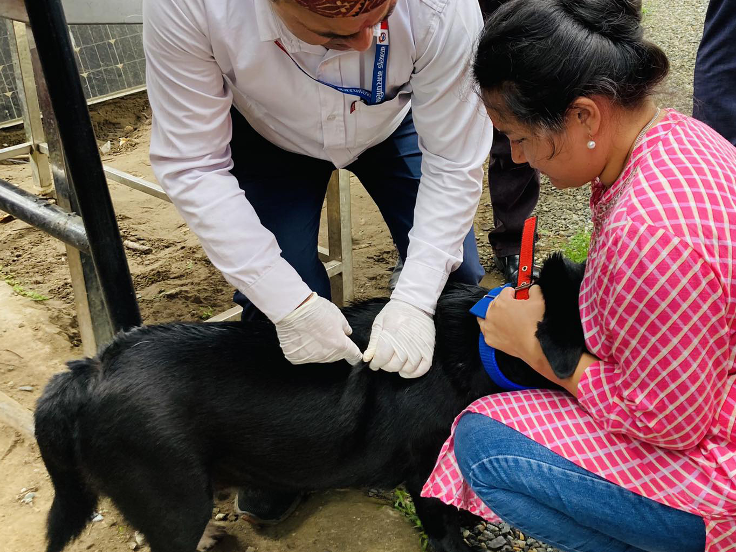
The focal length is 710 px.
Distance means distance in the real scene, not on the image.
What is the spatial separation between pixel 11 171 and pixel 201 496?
3.56m

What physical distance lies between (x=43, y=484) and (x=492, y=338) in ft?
4.86

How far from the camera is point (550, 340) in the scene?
1400 millimetres

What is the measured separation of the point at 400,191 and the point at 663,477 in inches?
44.7

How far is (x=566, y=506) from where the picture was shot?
56.3 inches

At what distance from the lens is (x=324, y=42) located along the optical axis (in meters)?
1.44

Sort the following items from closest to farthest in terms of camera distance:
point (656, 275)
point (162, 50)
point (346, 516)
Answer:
point (656, 275), point (162, 50), point (346, 516)

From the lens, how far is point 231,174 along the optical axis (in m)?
1.81

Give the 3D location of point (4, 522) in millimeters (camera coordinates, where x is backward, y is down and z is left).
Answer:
(-2101, 694, 1019)

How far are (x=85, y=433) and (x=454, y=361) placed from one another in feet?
2.72

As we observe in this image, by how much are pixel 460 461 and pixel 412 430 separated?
160 millimetres

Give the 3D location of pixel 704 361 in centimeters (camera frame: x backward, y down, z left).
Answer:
(-112, 14, -56)

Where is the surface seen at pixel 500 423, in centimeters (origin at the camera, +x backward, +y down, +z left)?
(-151, 32, -29)

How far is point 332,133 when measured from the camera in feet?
5.96

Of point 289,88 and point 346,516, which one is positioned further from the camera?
point 346,516

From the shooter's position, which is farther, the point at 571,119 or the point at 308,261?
the point at 308,261

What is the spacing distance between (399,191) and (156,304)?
1480mm

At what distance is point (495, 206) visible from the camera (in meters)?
3.04

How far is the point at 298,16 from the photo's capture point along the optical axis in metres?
1.36

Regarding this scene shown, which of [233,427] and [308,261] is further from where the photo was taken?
[308,261]

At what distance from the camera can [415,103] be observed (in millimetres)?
1812

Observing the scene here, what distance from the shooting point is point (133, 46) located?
17.1 feet

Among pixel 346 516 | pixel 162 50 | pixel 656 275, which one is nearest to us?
pixel 656 275
